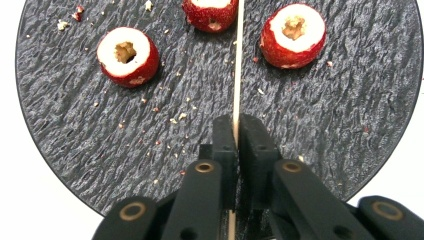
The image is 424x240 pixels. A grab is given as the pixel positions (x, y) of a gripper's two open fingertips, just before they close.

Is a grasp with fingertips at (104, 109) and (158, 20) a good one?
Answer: Yes

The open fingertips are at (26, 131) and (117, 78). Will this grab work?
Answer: No

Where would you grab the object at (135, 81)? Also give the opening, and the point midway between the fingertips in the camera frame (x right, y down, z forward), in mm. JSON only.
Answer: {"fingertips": [[90, 90], [172, 38]], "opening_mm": 53, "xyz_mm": [-43, -31, 119]}

